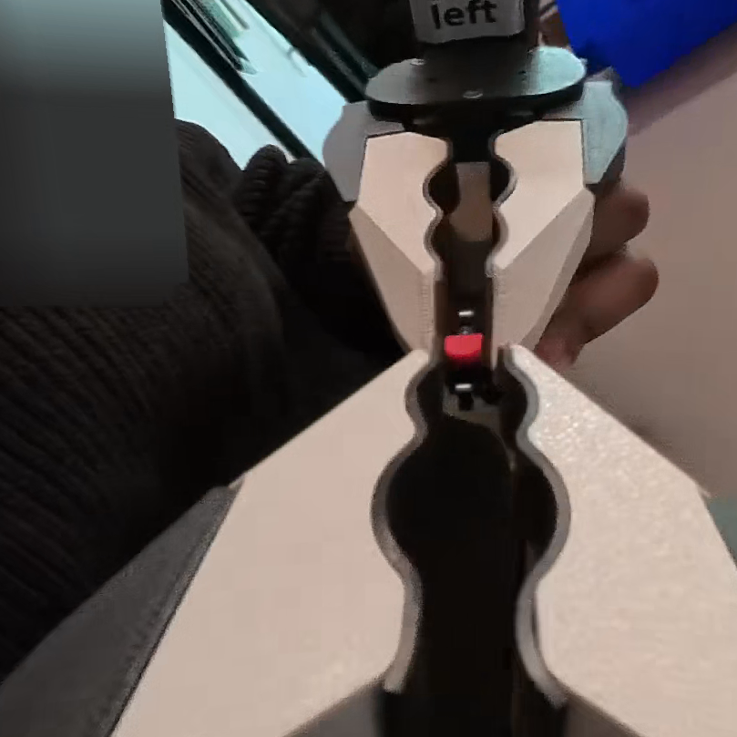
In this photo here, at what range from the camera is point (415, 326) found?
6.48 inches

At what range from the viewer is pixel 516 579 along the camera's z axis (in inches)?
10.34

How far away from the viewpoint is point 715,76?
461 mm

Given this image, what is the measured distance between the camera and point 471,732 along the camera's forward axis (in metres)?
0.215

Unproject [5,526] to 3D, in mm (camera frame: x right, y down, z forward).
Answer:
(-88, 40, 196)

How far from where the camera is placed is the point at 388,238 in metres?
0.183

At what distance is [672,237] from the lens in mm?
361

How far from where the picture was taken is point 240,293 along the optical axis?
311 millimetres

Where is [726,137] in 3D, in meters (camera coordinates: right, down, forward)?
(0.202, -0.128, 0.393)

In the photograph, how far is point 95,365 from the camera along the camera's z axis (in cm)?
23.3

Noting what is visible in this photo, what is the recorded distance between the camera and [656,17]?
509 millimetres
